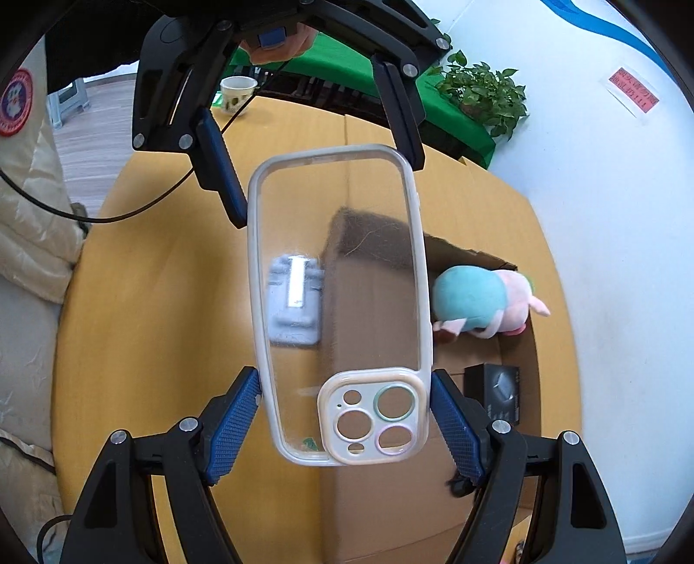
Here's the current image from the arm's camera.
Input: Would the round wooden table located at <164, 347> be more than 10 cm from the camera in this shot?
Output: Yes
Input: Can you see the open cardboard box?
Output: Yes
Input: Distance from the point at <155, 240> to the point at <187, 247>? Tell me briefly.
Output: Looks like 4.9 cm.
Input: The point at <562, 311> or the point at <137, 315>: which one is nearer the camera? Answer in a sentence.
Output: Pretty sure it's the point at <137, 315>.
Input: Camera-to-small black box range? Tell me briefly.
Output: Roughly 32.4 cm from the viewpoint.
